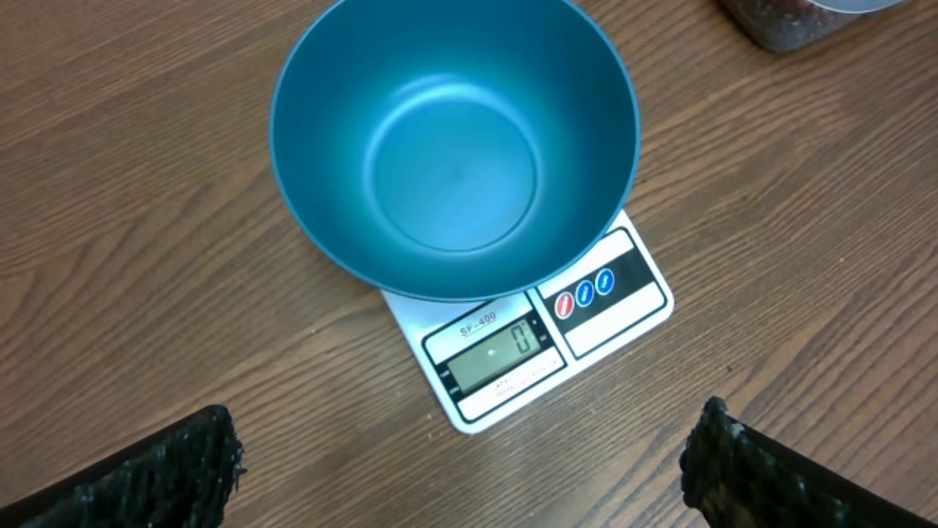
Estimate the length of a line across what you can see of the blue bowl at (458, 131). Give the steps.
Real size ≈ 16.5 cm
Opposite edges: (271, 150), (639, 150)
Apparent size = 639 - 271 = 368 px
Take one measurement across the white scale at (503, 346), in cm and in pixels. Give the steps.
Real size ≈ 15.3 cm
Opposite edges: (421, 368), (647, 249)
Apparent size = √((647 - 421)² + (368 - 249)²) = 255 px
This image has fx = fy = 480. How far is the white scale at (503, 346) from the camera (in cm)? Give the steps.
Distance from the camera = focal length · real size / apparent size = 480 · 15.3 / 255 = 28.8 cm
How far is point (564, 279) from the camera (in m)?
0.28
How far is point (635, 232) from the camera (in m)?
0.29
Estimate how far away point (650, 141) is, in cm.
32.9
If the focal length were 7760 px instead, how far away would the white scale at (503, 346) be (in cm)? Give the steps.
Distance from the camera = focal length · real size / apparent size = 7760 · 15.3 / 255 = 465.6 cm
